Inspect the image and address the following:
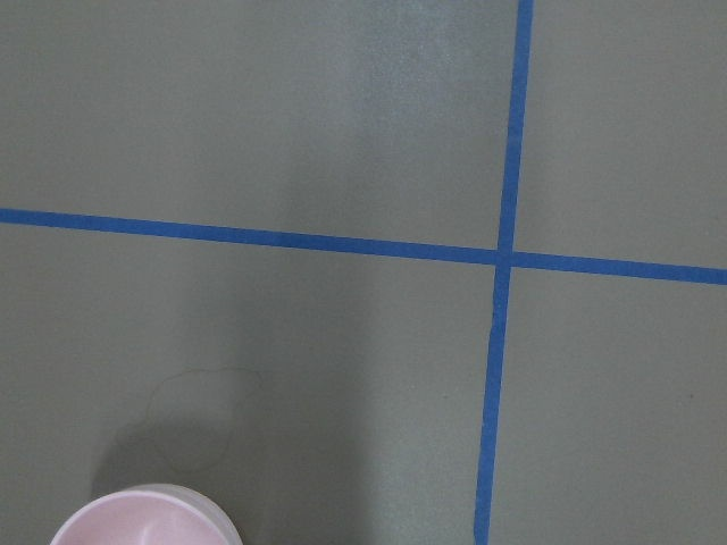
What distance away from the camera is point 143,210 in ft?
1.176

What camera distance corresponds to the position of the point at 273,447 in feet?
1.150

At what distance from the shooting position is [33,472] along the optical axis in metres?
0.358

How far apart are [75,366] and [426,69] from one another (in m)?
0.312

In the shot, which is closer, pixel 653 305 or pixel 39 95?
pixel 653 305

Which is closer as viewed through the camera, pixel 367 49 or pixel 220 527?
pixel 220 527

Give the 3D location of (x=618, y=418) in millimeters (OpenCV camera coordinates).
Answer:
(165, 96, 339)

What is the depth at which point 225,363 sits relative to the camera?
35.3 centimetres

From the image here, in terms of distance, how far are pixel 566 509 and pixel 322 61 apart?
1.104 feet

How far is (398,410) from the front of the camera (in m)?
0.346

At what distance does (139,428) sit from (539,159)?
1.059ft

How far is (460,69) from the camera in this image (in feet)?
1.143

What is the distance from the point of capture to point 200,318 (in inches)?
13.97

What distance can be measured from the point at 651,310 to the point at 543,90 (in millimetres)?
160

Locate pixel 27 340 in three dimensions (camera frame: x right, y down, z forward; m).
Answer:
(-0.231, 0.048, 0.360)

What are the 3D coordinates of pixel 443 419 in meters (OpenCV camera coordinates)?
(0.053, 0.098, 0.345)

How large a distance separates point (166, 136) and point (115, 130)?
3.6 cm

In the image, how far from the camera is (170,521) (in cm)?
34.5

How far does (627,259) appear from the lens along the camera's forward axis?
1.116 ft

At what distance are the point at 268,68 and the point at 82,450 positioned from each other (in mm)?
289

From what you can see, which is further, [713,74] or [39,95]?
[39,95]
